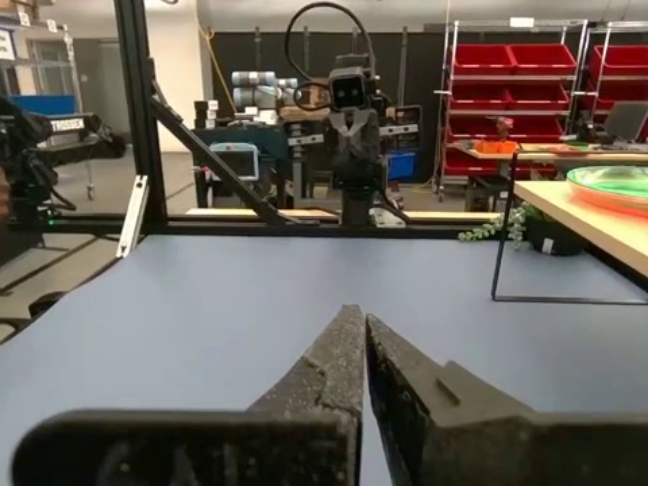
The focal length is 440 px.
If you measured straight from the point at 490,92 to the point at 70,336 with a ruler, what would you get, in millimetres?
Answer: Around 4372 mm.
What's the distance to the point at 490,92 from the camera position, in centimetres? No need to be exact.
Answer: Around 412 cm.
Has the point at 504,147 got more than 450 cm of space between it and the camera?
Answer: no
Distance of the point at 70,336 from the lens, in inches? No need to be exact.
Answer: About 17 in.
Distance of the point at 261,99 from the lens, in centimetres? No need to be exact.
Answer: Its depth is about 275 cm.
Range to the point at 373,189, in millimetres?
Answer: The point at 373,189 sits about 743 mm away.
